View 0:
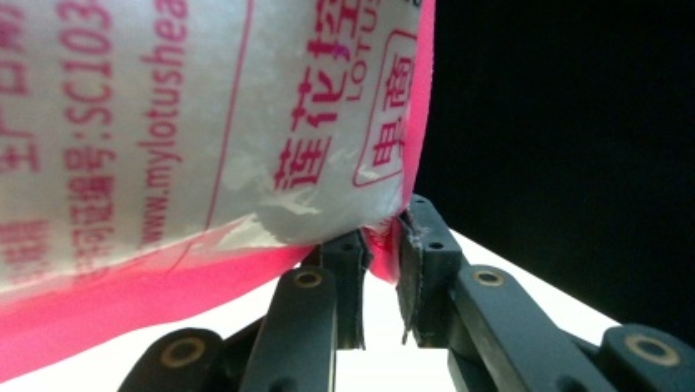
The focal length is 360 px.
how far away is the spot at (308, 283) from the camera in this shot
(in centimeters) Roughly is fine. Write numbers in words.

seven centimetres

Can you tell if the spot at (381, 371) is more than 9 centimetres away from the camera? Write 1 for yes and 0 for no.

1

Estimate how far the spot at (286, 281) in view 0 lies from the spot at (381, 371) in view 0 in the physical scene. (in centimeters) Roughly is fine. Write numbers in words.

fourteen centimetres

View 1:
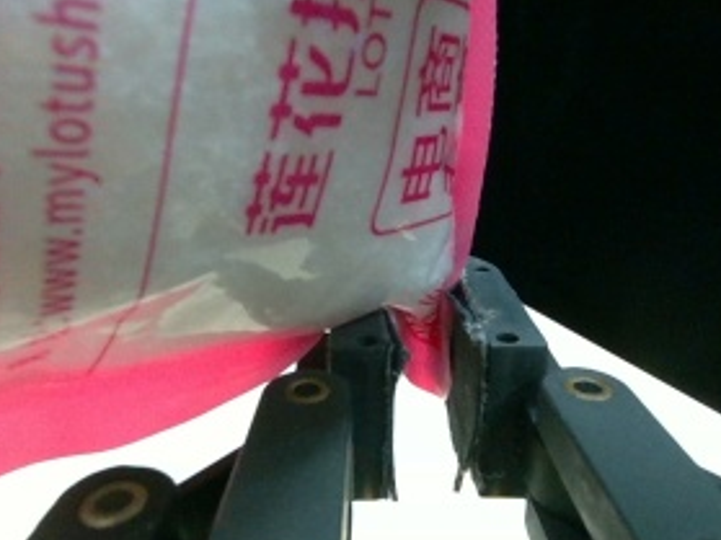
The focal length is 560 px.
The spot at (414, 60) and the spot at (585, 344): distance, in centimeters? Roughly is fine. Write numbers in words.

twenty-nine centimetres

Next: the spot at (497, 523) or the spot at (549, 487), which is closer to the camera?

the spot at (549, 487)

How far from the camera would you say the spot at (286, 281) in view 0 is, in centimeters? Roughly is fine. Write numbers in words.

seven centimetres

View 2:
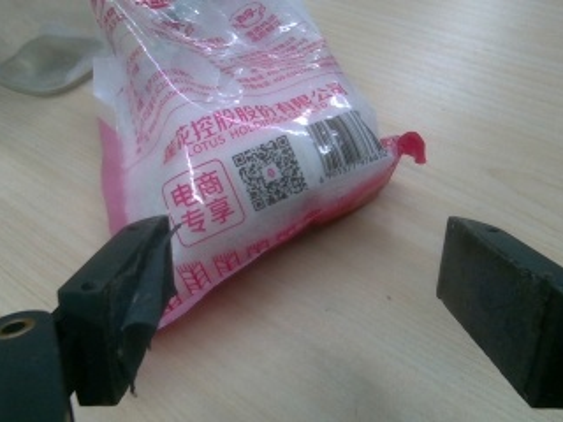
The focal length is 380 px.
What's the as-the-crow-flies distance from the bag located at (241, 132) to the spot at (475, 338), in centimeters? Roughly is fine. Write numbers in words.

nine centimetres

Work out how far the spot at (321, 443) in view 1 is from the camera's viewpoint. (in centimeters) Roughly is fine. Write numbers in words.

six centimetres

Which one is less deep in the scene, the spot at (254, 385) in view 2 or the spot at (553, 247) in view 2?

the spot at (254, 385) in view 2

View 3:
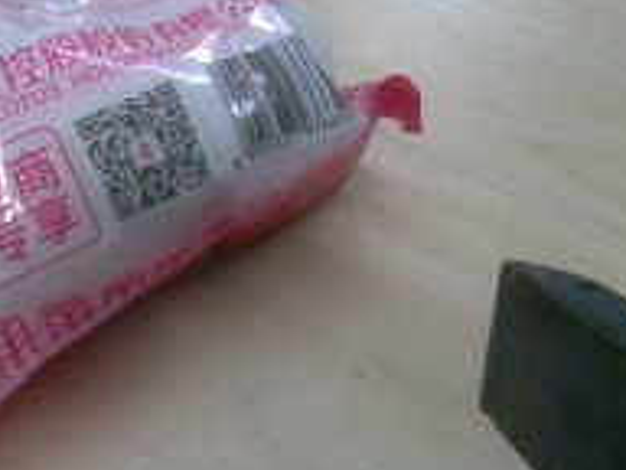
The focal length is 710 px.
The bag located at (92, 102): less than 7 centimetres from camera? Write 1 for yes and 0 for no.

0

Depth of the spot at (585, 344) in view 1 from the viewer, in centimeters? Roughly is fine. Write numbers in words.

thirty-two centimetres

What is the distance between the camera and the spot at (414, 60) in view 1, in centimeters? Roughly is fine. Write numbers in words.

seven centimetres

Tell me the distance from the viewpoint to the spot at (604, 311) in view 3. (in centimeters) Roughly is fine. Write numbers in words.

nine centimetres

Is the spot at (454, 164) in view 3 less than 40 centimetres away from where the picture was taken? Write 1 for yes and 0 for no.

1

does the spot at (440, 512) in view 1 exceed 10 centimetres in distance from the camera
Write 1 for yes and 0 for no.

1

